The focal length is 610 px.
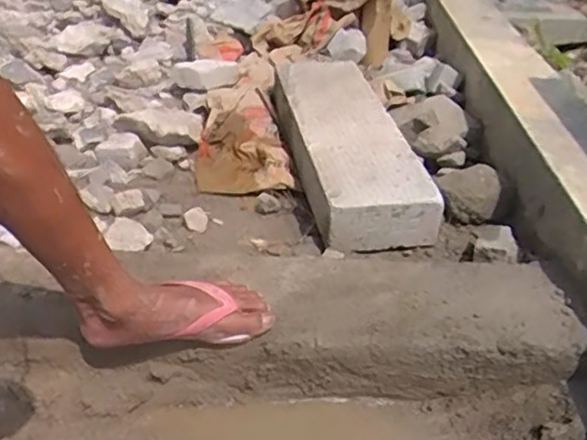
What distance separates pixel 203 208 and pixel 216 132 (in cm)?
28.6

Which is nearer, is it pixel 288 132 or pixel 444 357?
pixel 444 357

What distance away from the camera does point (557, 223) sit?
1.002 m

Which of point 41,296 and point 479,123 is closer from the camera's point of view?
point 41,296

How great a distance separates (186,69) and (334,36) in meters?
0.416

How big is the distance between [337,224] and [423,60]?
884 millimetres

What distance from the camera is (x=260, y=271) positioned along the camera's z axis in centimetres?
93.4

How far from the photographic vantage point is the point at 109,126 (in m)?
1.359

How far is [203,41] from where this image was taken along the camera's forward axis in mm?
1618

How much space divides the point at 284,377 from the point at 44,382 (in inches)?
12.76

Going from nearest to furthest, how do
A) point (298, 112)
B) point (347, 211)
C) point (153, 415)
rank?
point (153, 415)
point (347, 211)
point (298, 112)

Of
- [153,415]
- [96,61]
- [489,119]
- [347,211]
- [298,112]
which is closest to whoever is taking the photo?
[153,415]

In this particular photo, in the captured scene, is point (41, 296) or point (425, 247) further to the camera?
point (425, 247)

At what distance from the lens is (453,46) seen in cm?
160.7

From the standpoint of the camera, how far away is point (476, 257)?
1030mm

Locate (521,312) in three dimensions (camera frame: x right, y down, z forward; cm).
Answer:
(32.3, 13.1, 87.1)

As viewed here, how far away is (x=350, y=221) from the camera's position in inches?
38.95

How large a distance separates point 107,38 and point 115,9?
12.1 cm

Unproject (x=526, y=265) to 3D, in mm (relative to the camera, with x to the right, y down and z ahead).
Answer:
(365, 71, 961)

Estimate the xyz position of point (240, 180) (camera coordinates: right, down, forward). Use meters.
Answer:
(-0.108, -0.081, 1.257)

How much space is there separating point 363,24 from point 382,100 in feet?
1.884

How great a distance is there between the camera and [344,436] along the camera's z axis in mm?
820

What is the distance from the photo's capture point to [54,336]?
82.3 cm
